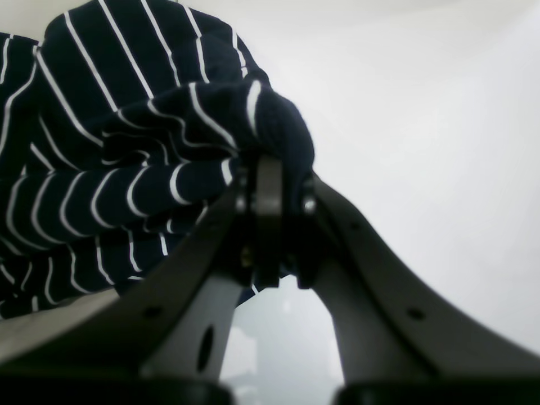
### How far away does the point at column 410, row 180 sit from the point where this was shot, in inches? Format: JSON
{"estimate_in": 10.9}

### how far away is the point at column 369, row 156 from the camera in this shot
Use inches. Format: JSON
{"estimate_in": 10.9}

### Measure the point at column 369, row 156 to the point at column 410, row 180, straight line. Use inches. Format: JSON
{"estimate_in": 1.8}

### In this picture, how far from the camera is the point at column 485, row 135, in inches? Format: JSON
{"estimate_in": 10.8}

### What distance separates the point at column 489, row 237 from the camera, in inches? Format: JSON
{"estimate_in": 11.1}

